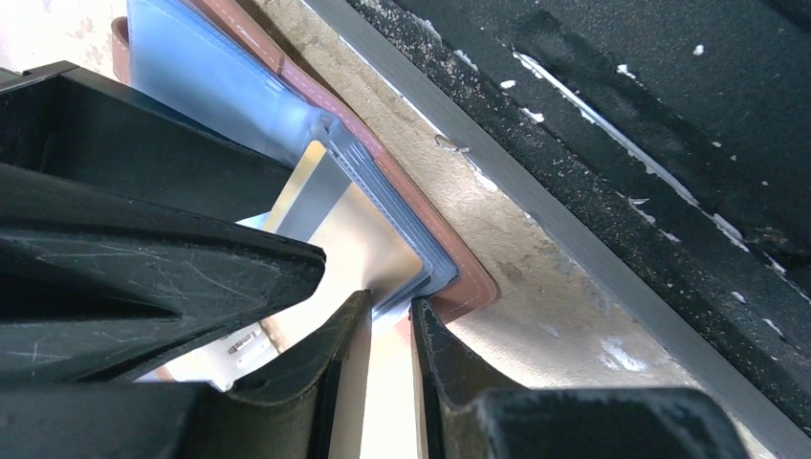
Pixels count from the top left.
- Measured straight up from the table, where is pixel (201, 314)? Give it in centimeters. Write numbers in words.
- seven centimetres
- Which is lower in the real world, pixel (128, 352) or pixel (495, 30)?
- pixel (495, 30)
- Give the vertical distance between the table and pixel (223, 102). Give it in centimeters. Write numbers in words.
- two centimetres
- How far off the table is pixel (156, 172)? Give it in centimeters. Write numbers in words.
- five centimetres
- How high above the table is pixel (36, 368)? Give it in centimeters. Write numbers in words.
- ten centimetres
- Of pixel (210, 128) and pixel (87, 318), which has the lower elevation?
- pixel (210, 128)
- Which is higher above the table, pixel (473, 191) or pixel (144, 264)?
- pixel (144, 264)
